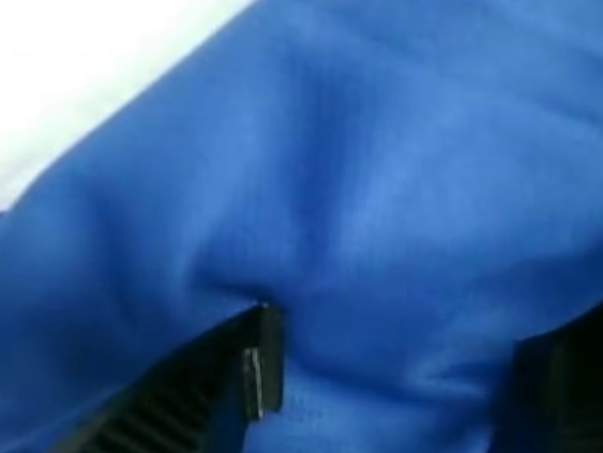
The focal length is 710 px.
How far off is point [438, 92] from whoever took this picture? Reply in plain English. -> Looking through the camera, point [438, 92] is about 9.1 centimeters away.
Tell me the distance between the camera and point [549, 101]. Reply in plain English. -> Judging by eye, point [549, 101] is 9.2 centimeters from the camera.
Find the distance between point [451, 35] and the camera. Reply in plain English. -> In this image, the depth of point [451, 35] is roughly 8.9 centimeters.
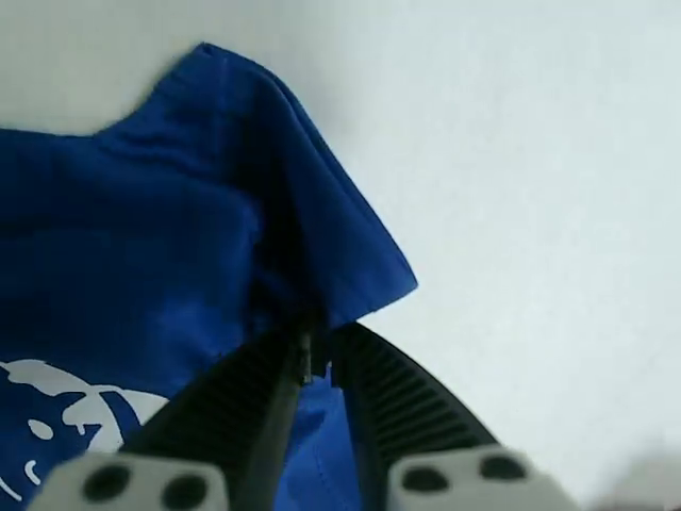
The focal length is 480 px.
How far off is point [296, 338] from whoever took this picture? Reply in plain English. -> Looking through the camera, point [296, 338] is about 12.1 centimeters away.
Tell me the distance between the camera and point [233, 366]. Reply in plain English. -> Judging by eye, point [233, 366] is 10.7 centimeters from the camera.
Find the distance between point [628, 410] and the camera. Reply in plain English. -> In this image, the depth of point [628, 410] is roughly 18.9 centimeters.
